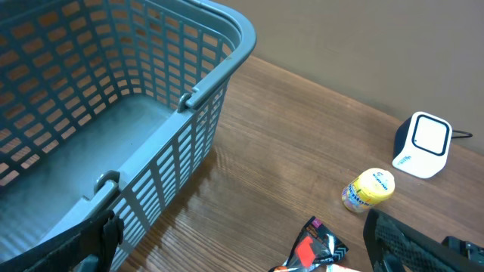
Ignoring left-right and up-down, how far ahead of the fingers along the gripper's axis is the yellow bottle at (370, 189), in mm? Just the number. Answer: 271
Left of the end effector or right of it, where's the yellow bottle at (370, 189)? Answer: right
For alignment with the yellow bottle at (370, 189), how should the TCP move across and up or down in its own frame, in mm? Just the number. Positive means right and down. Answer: 224, 197
